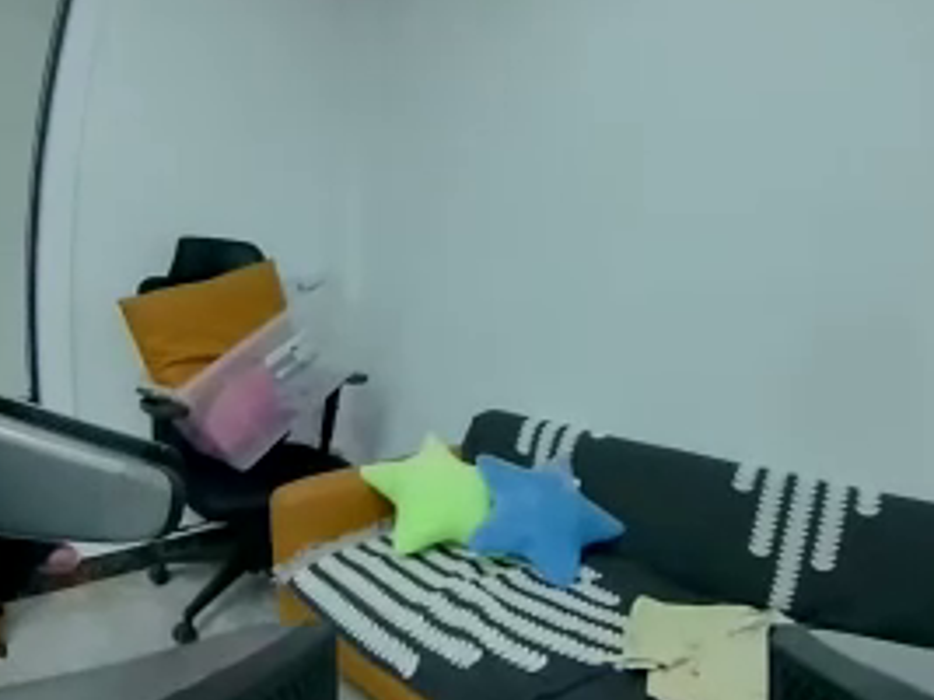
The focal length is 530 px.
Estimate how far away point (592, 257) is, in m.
1.36
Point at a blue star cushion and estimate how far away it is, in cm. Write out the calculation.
Pixel: (543, 519)
Endpoints: (524, 556), (560, 469)
Size in pixels = sqrt((560 - 524)^2 + (556 - 469)^2) = 94 px
Actual size: about 21.4 cm
Distance = focal length * actual size / size in pixels = 530 * 21.4 / 94 = 120.7 cm
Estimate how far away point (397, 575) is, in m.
1.07
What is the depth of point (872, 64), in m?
0.92
